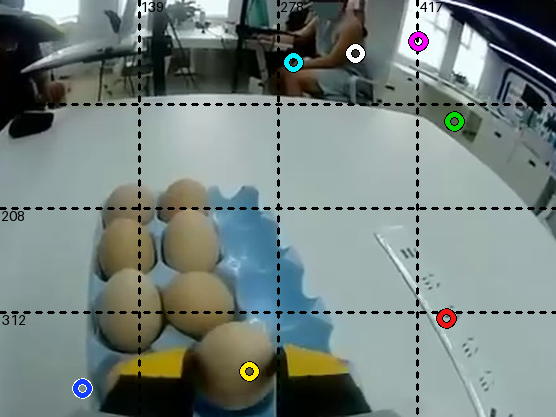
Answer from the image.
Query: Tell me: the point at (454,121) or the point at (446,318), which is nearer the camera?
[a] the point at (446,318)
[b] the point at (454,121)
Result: a
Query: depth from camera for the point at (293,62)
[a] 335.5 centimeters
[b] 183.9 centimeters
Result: b
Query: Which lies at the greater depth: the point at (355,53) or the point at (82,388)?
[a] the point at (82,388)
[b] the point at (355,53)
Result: b
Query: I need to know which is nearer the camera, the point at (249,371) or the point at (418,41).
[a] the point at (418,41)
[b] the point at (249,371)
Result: b
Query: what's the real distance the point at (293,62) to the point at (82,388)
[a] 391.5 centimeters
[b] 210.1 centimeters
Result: b
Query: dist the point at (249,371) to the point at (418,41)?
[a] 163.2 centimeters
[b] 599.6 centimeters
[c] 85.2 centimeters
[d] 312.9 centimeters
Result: b
